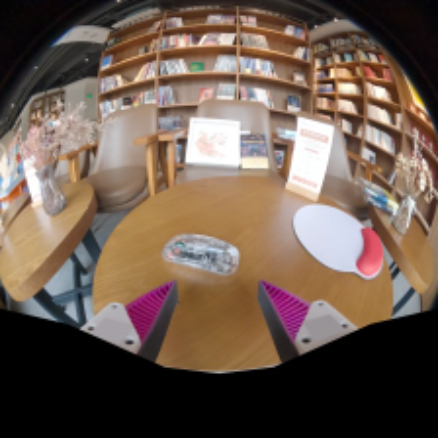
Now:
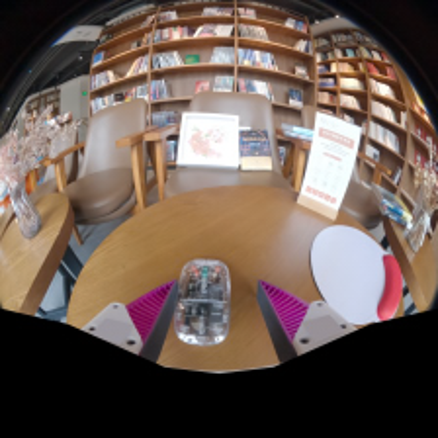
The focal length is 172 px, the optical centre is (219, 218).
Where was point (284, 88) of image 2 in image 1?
[283, 95]
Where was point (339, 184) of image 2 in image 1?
[318, 172]
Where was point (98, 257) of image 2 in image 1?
[130, 219]
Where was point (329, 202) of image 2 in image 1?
[311, 187]
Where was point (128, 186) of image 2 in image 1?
[141, 180]
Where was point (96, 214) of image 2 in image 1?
[113, 202]
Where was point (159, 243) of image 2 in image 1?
[179, 209]
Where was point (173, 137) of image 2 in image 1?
[180, 141]
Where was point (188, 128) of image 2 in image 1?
[195, 131]
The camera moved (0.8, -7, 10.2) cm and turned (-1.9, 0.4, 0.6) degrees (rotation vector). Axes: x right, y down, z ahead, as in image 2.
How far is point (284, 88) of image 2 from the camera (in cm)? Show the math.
Same point in image 1: (283, 95)
Lens distortion: too large to triangulate
Depth by eye: about 147.3 cm
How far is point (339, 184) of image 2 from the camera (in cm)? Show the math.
Same point in image 1: (318, 172)
Lens distortion: too large to triangulate
Depth by eye: about 30.1 cm
